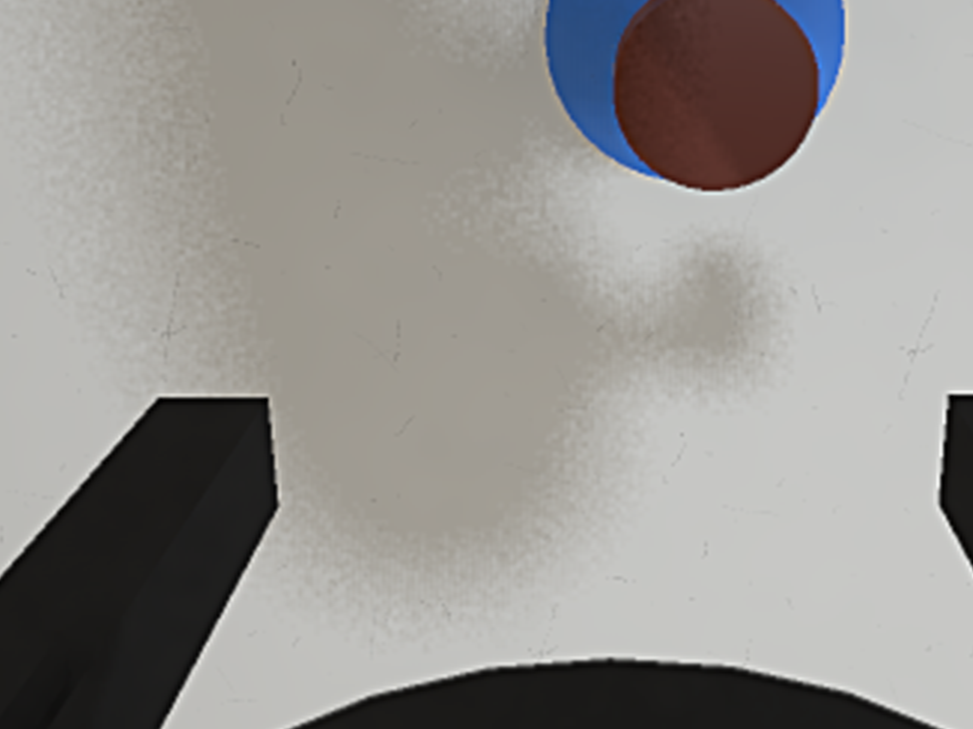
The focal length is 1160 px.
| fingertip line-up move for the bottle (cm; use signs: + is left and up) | (-1.4, +4.7) |
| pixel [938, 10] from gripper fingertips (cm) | 22.1 |
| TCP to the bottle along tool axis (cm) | 3.4 |
